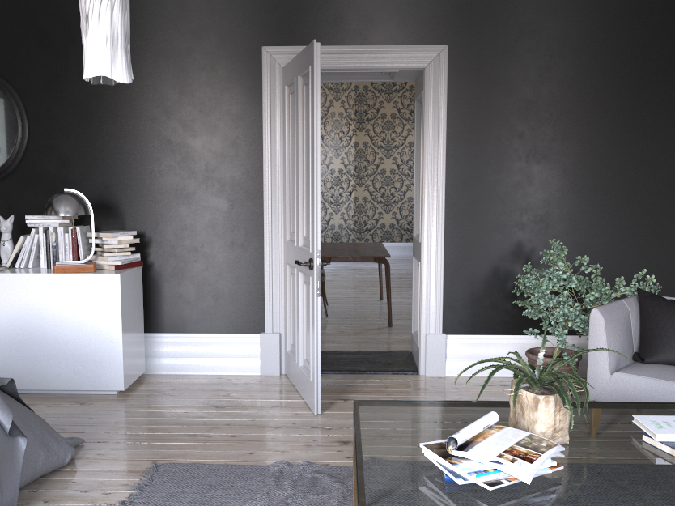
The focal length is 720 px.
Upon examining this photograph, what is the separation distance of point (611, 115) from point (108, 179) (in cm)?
386

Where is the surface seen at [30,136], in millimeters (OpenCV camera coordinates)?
(-2382, -903, 5527)

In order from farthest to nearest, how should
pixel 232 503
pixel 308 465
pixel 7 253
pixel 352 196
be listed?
1. pixel 352 196
2. pixel 7 253
3. pixel 308 465
4. pixel 232 503

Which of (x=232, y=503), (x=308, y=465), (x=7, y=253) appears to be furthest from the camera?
(x=7, y=253)

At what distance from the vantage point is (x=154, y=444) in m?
4.11

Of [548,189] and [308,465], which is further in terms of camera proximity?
[548,189]

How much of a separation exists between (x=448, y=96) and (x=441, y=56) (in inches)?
11.8

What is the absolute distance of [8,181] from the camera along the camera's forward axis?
556 centimetres

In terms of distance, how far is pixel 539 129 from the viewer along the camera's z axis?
216 inches

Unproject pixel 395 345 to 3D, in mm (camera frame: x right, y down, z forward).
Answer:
(542, 867, 6735)

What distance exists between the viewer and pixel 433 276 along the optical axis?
18.4 ft

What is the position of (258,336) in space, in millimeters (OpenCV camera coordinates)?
(-626, 661, 5654)

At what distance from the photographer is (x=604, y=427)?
9.10 feet

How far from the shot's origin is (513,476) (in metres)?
2.20

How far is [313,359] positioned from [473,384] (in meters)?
1.44

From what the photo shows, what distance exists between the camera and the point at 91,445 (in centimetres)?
409

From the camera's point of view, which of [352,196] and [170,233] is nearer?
[170,233]

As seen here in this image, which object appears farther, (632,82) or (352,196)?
(352,196)

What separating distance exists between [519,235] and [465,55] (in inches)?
55.7

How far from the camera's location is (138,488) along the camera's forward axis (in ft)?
11.5

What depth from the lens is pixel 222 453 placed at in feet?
13.0

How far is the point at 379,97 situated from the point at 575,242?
938 centimetres

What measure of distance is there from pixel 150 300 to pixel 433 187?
93.8 inches
